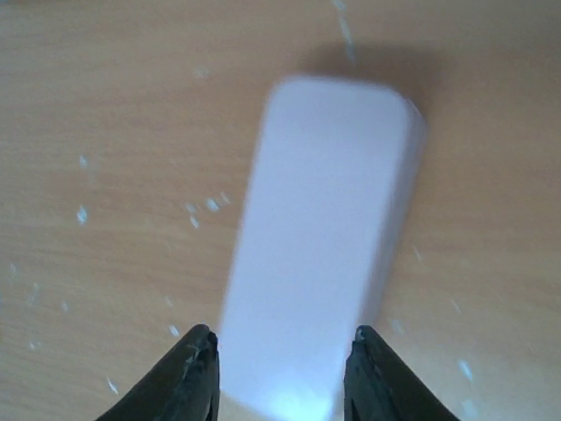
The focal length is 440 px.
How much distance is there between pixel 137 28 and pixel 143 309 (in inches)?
7.24

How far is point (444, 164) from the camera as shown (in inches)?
7.85

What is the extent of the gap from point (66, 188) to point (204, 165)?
0.411 feet

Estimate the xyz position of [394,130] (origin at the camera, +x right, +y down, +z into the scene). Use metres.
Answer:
(0.046, -0.033, 0.177)

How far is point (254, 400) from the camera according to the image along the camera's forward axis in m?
0.21

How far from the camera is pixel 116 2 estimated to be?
285 mm

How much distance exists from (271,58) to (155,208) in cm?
11.9

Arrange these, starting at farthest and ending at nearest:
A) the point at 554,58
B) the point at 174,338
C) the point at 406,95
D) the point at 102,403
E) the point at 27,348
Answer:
1. the point at 27,348
2. the point at 102,403
3. the point at 174,338
4. the point at 406,95
5. the point at 554,58

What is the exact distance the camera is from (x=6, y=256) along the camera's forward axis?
0.35m

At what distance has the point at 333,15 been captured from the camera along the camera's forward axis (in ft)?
0.72

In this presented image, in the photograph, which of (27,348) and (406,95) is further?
(27,348)

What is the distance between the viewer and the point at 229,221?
25.4cm

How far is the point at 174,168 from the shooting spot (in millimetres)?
270

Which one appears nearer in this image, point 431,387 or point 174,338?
point 431,387

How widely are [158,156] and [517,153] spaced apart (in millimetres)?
200

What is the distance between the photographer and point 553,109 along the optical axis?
0.18m

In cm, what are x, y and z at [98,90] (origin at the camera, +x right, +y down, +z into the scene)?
(-12.6, -8.3, 29.7)

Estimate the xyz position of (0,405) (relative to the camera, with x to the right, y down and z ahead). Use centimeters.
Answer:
(-23.4, 16.3, 36.4)

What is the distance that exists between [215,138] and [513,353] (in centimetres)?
18.6

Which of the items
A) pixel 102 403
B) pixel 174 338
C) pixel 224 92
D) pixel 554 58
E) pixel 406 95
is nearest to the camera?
pixel 554 58

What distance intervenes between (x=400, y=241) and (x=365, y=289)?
0.04 metres

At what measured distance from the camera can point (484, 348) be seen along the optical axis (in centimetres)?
19.6

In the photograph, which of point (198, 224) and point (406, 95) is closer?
point (406, 95)
